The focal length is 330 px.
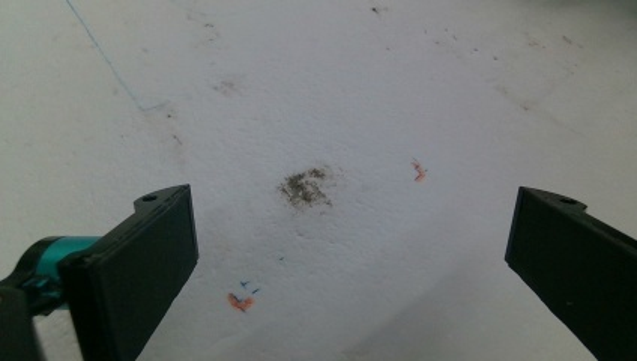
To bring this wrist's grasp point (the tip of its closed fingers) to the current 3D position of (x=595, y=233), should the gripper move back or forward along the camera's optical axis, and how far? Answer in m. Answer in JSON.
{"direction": "back", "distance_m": 0.044}

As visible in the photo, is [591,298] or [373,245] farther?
[373,245]

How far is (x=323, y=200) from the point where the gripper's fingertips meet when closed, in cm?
3.2

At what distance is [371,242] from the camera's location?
137mm

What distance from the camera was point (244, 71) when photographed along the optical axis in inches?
7.15

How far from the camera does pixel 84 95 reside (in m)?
0.160

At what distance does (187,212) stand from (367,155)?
9.5cm

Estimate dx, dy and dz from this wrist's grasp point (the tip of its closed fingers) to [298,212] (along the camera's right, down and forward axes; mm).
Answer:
(-18, 6, 27)

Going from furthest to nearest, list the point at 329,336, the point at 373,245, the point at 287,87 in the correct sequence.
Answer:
the point at 287,87, the point at 373,245, the point at 329,336

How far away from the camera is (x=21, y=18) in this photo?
183mm

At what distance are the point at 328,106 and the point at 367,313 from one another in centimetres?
10.5

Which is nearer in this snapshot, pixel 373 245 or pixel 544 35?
pixel 373 245

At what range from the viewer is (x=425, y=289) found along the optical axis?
0.424 ft

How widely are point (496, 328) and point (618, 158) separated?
13.3 cm

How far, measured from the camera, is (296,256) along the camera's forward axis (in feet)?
0.427

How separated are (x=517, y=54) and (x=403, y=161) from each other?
0.137m

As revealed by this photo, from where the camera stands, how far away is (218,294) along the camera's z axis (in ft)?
0.392

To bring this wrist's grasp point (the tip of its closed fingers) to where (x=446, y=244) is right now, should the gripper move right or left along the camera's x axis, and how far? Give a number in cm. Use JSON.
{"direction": "right", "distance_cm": 4.6}

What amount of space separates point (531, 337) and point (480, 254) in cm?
3.5

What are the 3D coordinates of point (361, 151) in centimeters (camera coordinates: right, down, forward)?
(2.1, -1.5, 16.1)

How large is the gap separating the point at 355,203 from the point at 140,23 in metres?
0.168

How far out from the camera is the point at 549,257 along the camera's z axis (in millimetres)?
82

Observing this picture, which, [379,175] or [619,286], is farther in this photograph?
[379,175]

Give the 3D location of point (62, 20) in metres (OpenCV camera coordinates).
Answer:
(-0.148, -0.093, 0.187)

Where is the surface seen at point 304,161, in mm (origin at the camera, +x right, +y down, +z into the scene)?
(-7, -9, 154)

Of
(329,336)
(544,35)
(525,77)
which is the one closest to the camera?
(329,336)

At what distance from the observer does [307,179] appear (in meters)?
0.149
